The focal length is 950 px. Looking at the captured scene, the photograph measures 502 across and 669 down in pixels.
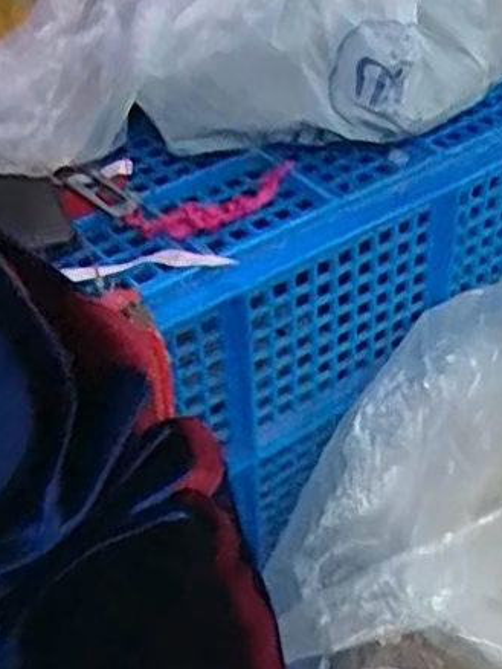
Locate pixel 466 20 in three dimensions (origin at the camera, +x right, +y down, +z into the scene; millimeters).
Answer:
(125, -181, 545)

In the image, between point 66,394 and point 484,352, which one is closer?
point 66,394

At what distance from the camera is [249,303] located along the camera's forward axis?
539 mm

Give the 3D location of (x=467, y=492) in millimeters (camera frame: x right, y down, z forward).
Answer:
(141, 103, 609)

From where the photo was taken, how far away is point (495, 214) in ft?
2.169

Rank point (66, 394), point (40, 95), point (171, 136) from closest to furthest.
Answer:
point (66, 394)
point (40, 95)
point (171, 136)

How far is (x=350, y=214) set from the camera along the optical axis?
0.576m

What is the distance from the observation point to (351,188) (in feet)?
1.907

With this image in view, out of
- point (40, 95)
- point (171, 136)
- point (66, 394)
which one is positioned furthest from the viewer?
point (171, 136)

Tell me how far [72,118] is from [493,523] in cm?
36.6

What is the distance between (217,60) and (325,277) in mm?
142

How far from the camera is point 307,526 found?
60.3cm

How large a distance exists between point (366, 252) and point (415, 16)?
14.3 cm

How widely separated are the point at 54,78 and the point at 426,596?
0.377m

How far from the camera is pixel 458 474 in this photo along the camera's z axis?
0.612 m

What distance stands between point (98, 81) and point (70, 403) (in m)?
0.280

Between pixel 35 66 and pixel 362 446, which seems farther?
pixel 362 446

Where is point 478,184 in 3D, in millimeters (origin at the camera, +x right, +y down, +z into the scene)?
(151, -100, 621)

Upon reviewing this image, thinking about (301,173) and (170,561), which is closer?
(170,561)

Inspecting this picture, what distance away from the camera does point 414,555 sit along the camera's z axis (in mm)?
583

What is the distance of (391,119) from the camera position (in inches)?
21.90

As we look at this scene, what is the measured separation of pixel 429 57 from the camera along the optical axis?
0.551 meters

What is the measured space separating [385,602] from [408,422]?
0.114 metres
